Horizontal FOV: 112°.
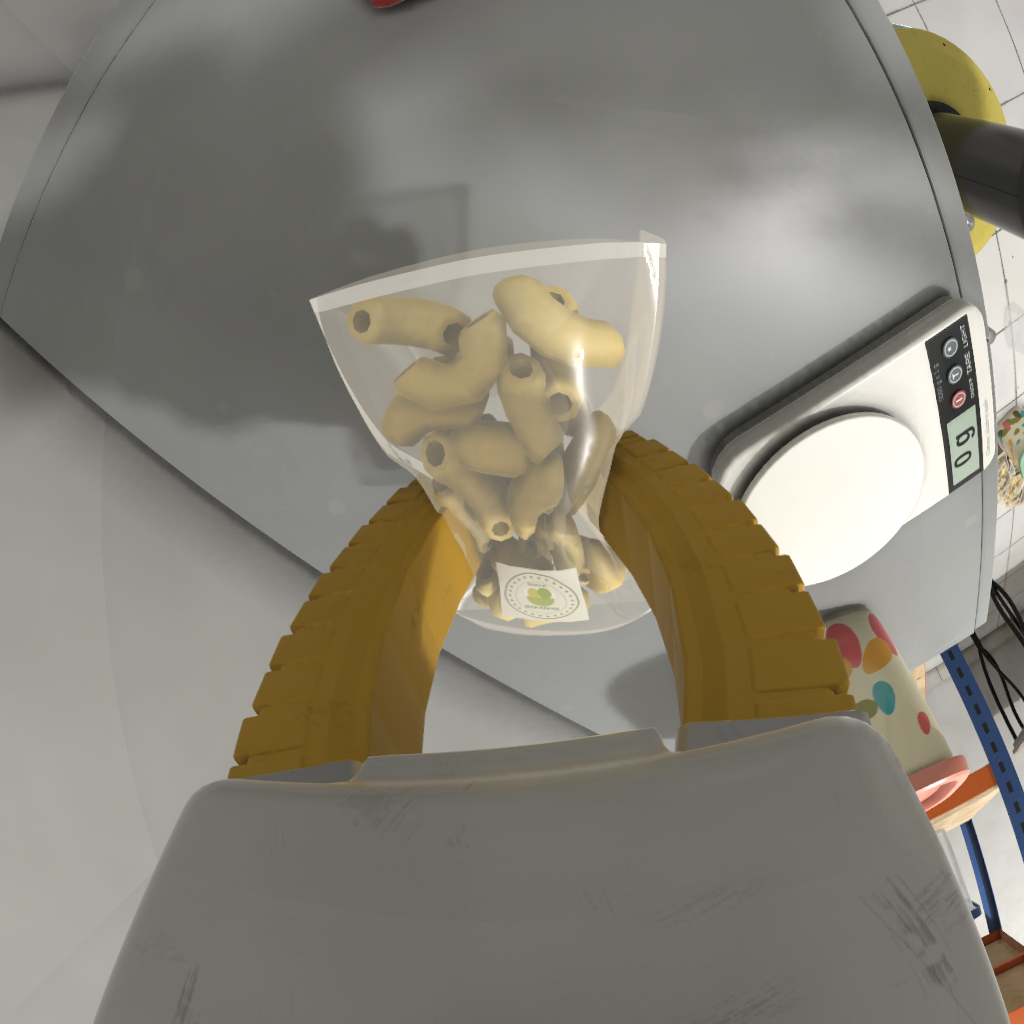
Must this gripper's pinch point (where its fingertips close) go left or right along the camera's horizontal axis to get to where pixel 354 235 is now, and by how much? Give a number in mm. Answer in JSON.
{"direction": "left", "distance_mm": 70}

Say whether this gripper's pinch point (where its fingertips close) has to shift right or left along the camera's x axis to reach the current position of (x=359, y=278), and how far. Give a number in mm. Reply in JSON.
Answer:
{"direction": "left", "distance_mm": 70}

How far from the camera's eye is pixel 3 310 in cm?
17.5

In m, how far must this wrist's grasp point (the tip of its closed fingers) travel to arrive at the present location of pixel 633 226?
0.115

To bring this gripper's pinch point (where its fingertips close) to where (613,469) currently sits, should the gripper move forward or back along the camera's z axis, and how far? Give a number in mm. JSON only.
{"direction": "back", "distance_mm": 31}

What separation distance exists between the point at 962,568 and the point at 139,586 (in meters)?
0.592

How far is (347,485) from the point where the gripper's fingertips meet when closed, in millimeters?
137

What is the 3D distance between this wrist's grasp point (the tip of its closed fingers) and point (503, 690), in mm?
292

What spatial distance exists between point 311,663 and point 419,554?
1.63 inches

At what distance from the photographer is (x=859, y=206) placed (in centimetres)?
16.6

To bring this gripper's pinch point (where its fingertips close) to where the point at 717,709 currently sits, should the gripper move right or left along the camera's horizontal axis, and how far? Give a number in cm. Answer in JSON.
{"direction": "right", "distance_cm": 2.0}

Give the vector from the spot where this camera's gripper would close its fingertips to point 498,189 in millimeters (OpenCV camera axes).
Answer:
(-12, -116, 5)

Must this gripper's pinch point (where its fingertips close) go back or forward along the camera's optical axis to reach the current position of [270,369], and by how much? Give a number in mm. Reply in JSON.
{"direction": "forward", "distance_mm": 52}

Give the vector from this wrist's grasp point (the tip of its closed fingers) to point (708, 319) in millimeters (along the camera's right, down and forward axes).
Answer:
(79, -78, 40)

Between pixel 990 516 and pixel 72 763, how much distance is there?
598 mm

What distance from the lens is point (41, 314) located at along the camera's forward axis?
18.3 cm

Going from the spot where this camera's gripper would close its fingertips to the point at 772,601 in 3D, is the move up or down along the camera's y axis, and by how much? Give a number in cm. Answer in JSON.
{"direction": "down", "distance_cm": 2.1}

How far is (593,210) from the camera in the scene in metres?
0.178

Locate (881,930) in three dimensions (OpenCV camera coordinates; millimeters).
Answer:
(28, 32, 23)

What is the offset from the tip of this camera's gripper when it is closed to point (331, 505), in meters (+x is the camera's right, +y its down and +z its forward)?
(-0.106, 0.003, 0.108)
